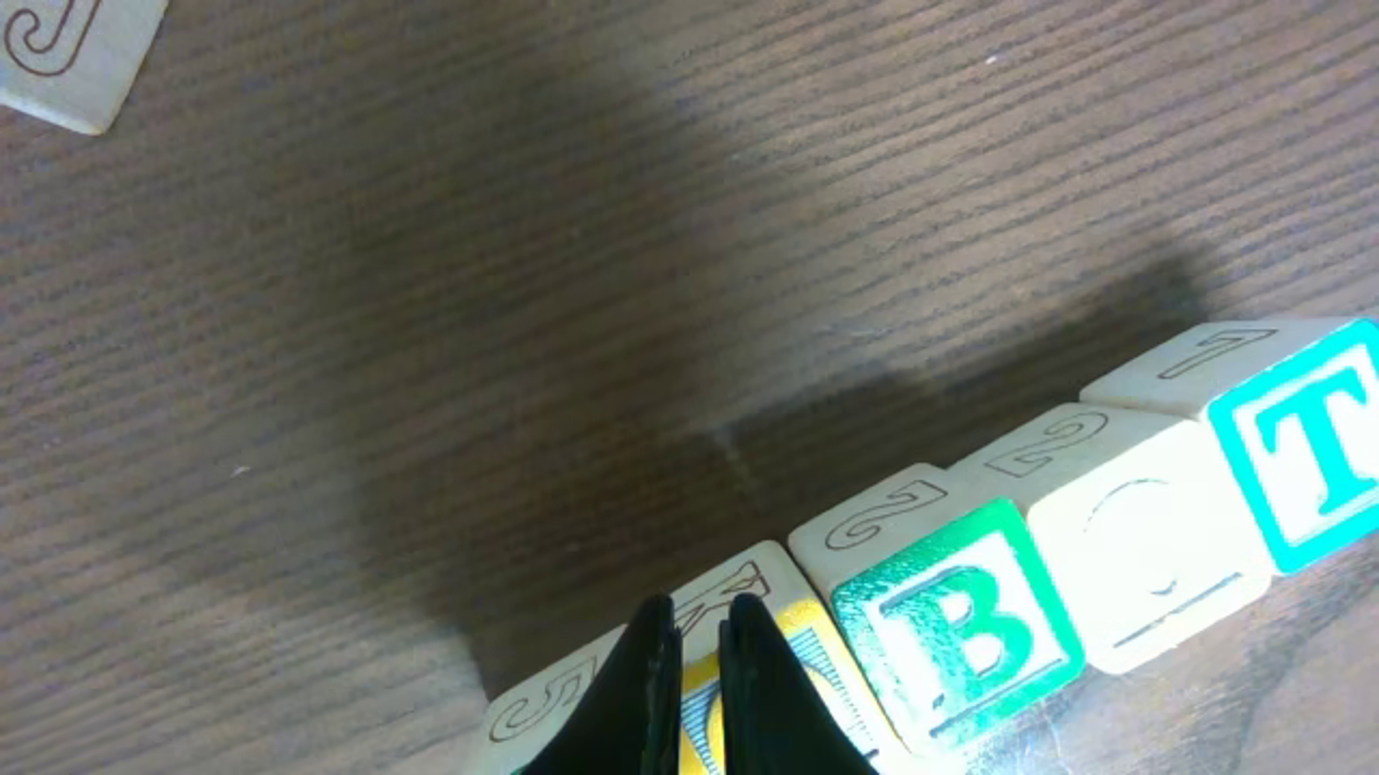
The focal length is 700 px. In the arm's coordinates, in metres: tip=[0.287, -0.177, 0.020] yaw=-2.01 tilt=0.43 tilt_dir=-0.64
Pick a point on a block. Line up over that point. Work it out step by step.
Block: pixel (1272, 379)
Spot straight below the gripper: (672, 571)
Offset right in the image ~ 0.086 m
Offset up in the image ~ 0.036 m
Image right, in the arm's axes = (cos(yaw), sin(yaw)) = (cos(-2.01), sin(-2.01)) = (-0.425, -0.905)
Image up, in the arm's axes = (-sin(yaw), cos(yaw)) = (0.905, -0.425)
Move = offset right * image right + offset up * image up = 0.086 * (-0.425, -0.905) + 0.036 * (0.905, -0.425) = (-0.004, -0.093) m
Target = tip + move = (0.287, -0.177) + (-0.004, -0.093) = (0.283, -0.270) m
Distance to move = sqrt((-0.004)**2 + (-0.093)**2) = 0.093 m
Lined up already (within 0.02 m)? 0.093 >= 0.02, so no
